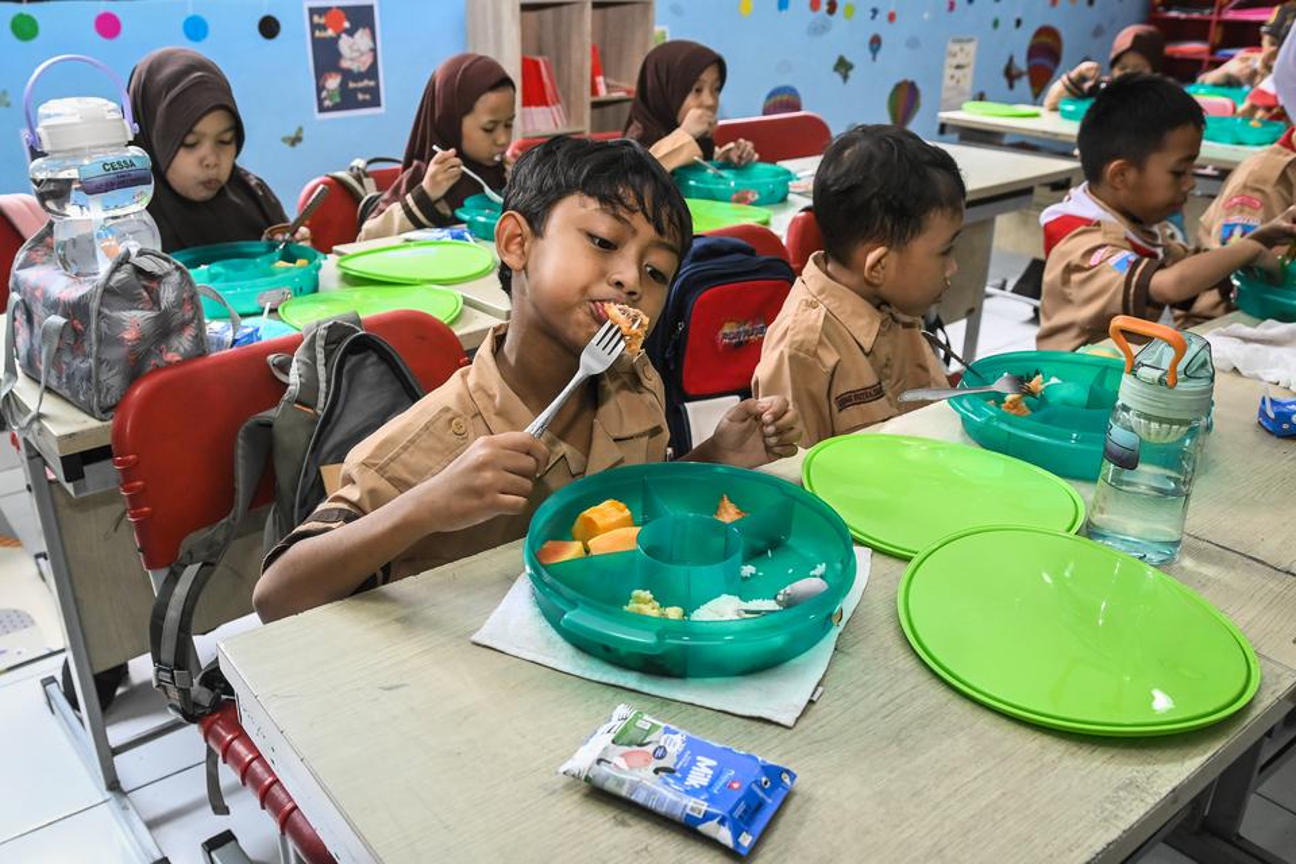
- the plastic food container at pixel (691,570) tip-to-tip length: 8.9 inches
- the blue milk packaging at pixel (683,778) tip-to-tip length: 4.6 inches
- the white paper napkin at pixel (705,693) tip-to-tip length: 8.9 inches
